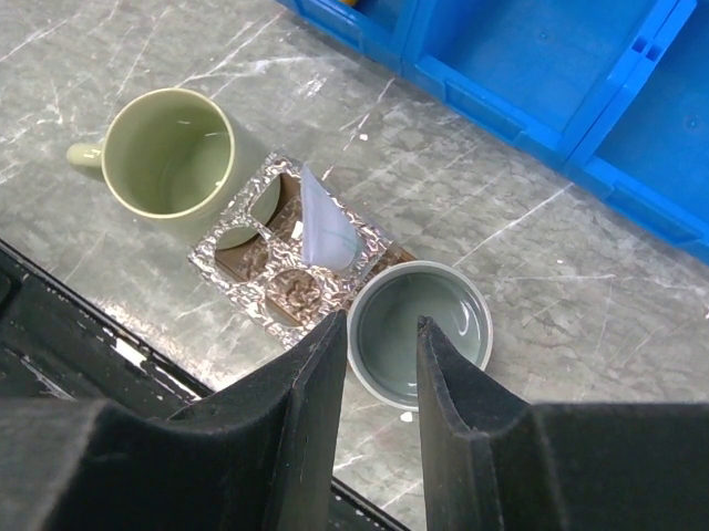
Say whether point (24, 115) is located less than 95 cm from the camera that shot this. Answer in JSON.
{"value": true}

Say whether point (512, 378) is located less than 20 cm from the camera that shot this. Answer in JSON.
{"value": false}

Say whether point (99, 199) is located less than 20 cm from the camera that shot this. Answer in JSON.
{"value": false}

Say whether point (672, 145) is located less than 20 cm from the camera that shot this. Answer in JSON.
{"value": false}

Say whether point (533, 45) is located less than 20 cm from the camera that shot this. Answer in JSON.
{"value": false}

